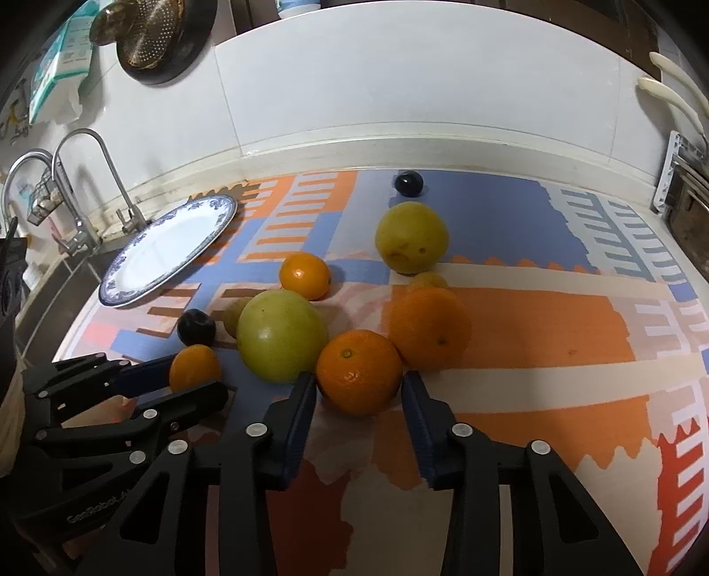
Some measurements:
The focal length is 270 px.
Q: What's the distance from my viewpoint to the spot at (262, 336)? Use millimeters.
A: 123
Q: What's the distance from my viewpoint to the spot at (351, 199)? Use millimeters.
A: 279
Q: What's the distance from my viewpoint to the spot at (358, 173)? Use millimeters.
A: 321
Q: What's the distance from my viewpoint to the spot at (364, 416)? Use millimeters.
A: 127
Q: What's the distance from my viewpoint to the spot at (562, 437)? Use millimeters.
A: 99
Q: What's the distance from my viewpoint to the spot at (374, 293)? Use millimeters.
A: 183
